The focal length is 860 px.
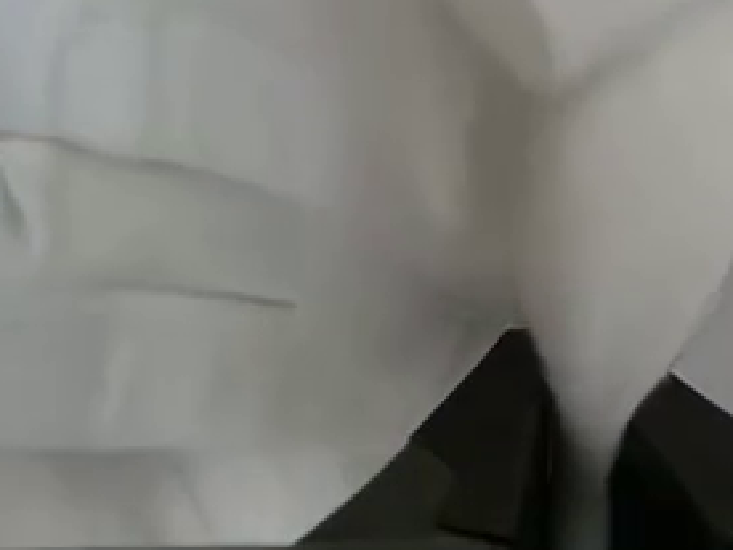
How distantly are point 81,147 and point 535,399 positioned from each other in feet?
0.237

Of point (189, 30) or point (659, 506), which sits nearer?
point (659, 506)

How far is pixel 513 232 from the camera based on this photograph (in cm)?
12.6

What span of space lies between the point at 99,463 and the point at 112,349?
0.68 inches

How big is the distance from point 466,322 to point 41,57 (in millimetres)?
69

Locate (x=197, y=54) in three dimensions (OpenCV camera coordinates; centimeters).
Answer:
(-2.3, -3.0, 12.0)

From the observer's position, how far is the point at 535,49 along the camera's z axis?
121 mm

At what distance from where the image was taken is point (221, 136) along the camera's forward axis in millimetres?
121

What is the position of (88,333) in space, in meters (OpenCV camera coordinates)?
(-0.038, 0.008, 0.127)

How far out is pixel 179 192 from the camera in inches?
4.84

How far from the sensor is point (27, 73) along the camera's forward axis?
120 millimetres

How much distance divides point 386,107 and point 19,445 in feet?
0.230

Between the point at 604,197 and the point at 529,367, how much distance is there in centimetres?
4.0

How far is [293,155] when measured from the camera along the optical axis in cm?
12.2

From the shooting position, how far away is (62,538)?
0.438ft

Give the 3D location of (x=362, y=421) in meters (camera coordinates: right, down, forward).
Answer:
(0.000, 0.022, 0.132)

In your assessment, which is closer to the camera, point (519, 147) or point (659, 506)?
point (659, 506)

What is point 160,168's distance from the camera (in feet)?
0.400

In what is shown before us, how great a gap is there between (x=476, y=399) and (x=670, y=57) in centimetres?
6.7

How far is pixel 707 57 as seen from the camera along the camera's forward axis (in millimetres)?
122

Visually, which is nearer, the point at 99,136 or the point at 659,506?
the point at 659,506
